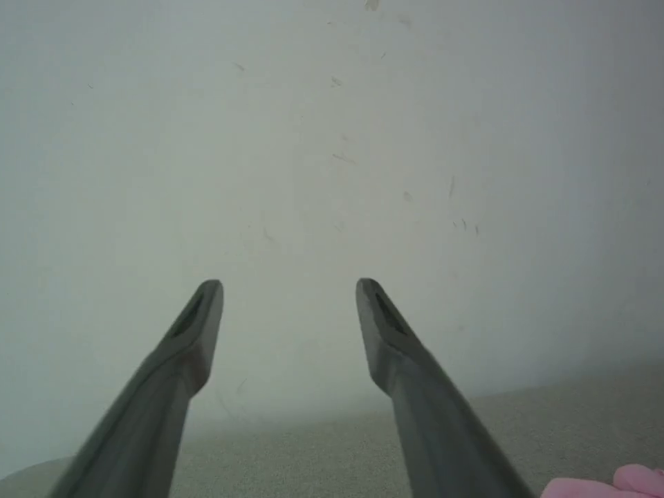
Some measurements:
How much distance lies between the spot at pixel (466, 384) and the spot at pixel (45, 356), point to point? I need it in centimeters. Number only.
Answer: 66.0
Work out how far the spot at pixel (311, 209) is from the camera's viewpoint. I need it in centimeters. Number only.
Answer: 46.8
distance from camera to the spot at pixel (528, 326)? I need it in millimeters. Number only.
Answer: 558
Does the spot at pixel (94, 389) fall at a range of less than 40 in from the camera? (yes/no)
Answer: yes
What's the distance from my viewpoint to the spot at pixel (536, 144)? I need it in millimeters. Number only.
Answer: 485
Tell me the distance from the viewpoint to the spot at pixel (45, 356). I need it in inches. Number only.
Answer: 18.7
